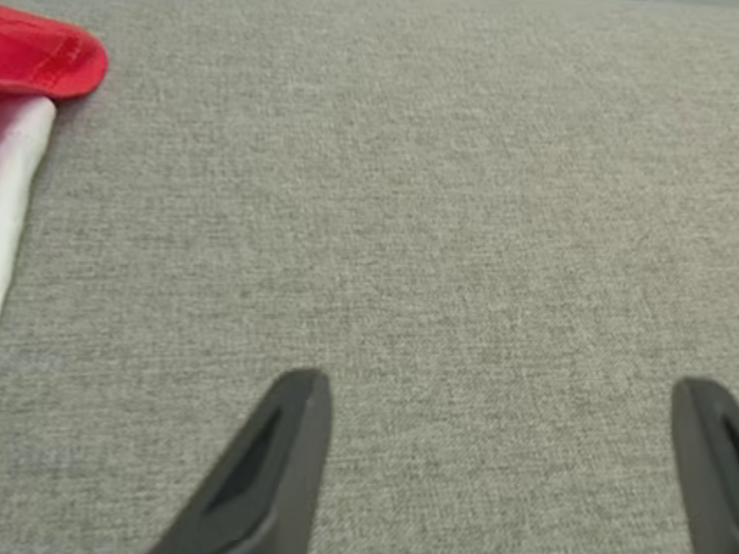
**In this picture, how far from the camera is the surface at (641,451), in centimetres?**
16.2

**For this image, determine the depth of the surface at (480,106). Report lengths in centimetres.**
25.3

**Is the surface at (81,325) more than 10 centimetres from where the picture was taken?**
Yes

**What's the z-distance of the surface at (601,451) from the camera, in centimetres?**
16.1

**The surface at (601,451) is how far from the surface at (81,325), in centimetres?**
10.5

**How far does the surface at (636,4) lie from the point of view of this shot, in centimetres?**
33.4

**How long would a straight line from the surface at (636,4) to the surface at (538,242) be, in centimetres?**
17.3

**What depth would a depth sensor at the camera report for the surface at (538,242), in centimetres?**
20.6

